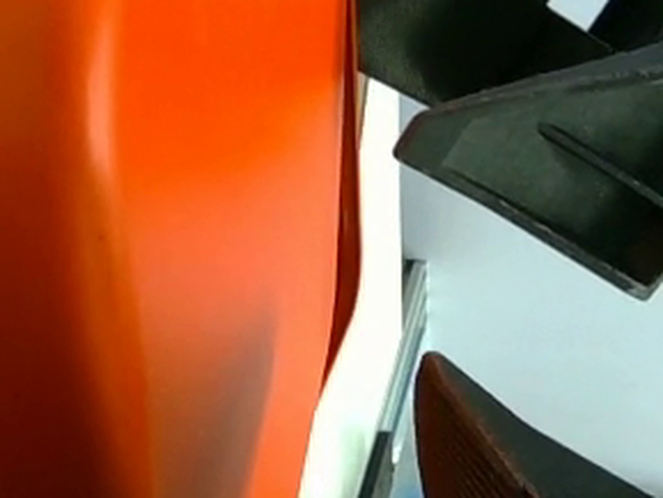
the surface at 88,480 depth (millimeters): 70
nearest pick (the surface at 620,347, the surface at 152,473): surface at 152,473
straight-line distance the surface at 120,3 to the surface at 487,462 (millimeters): 60
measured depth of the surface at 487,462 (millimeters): 94
